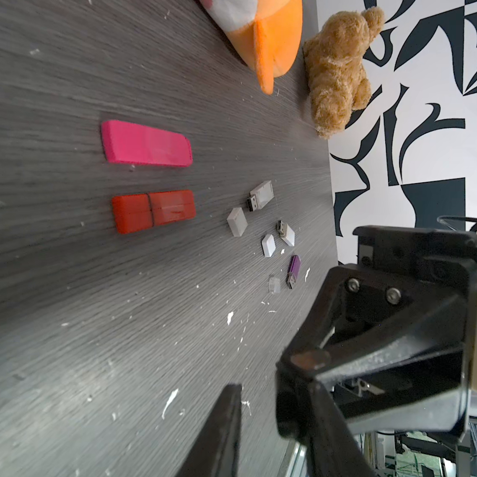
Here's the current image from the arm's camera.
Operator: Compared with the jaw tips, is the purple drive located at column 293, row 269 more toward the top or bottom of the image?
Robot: top
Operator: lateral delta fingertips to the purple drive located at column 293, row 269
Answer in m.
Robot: right: 0.03
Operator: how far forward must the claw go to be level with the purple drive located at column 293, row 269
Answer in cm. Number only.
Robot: 25
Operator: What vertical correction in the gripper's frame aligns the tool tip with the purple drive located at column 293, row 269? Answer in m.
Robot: down: 0.11
